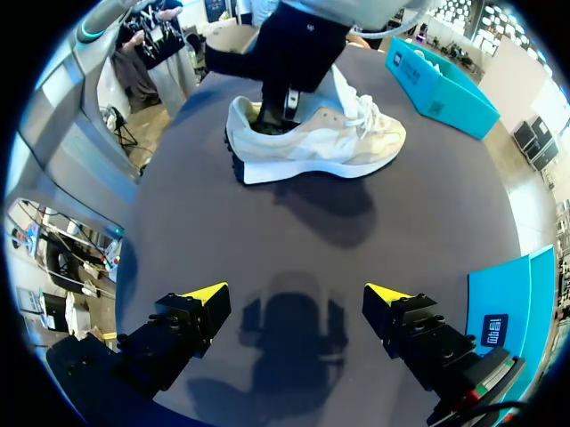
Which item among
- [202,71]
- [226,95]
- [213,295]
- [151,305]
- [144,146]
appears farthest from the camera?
[202,71]

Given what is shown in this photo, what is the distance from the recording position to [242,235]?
249 millimetres

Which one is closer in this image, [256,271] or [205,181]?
[256,271]

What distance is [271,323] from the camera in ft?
0.682

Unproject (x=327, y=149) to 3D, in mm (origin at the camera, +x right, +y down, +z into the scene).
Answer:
(39, -90, 229)

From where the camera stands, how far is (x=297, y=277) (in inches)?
9.05

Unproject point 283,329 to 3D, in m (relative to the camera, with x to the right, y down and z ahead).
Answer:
(-0.017, 0.139, 0.205)

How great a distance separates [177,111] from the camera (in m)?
1.179

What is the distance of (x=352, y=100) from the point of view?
180 mm

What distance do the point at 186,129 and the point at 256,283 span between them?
36.2cm

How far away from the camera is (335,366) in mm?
185

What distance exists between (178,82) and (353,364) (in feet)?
6.113

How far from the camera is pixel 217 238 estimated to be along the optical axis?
24.7 cm

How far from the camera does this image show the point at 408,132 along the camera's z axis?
332mm

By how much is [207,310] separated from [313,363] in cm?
18.8

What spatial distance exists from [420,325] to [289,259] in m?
0.190

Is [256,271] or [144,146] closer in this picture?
[256,271]

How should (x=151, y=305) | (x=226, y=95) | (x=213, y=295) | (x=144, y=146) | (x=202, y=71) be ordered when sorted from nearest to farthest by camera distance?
1. (x=213, y=295)
2. (x=151, y=305)
3. (x=226, y=95)
4. (x=144, y=146)
5. (x=202, y=71)

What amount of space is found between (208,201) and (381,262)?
27.0 centimetres

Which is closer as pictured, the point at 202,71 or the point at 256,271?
the point at 256,271

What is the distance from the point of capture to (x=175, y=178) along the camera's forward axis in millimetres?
285

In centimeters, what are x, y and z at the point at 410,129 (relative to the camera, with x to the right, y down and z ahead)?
(25.7, -20.4, 33.6)

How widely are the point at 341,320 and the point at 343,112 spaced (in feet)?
0.835
